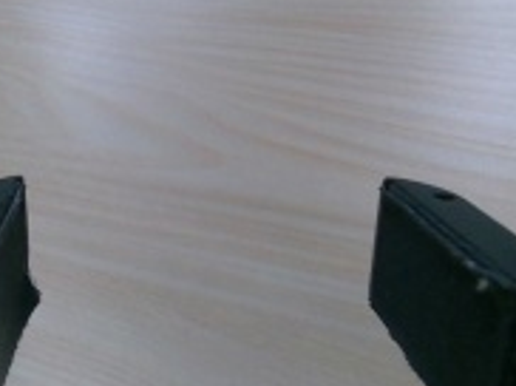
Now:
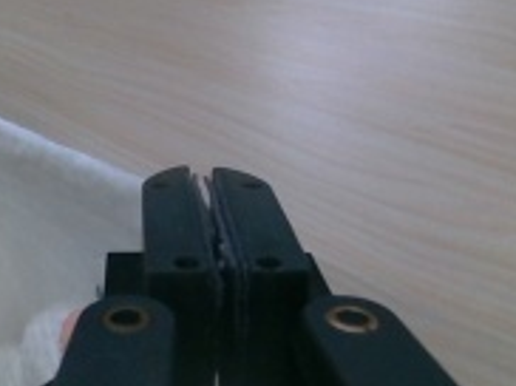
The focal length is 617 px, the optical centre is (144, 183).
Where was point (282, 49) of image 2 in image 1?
out of view
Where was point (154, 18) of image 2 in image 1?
out of view
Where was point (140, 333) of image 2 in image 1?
on the gripper
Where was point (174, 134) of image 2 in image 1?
out of view
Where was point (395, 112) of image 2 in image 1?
out of view
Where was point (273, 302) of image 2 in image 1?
on the gripper
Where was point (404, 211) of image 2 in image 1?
out of view
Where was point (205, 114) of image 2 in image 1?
out of view
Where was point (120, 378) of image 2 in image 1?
on the gripper
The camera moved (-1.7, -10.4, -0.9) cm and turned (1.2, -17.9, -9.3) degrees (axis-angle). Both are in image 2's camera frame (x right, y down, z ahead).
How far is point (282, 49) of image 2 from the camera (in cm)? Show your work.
Match in image 1: out of view, so can't triangulate
Depth by eye ≈ 41.6 cm
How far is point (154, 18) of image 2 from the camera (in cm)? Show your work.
Match in image 1: out of view, so can't triangulate
Depth by eye ≈ 49.3 cm
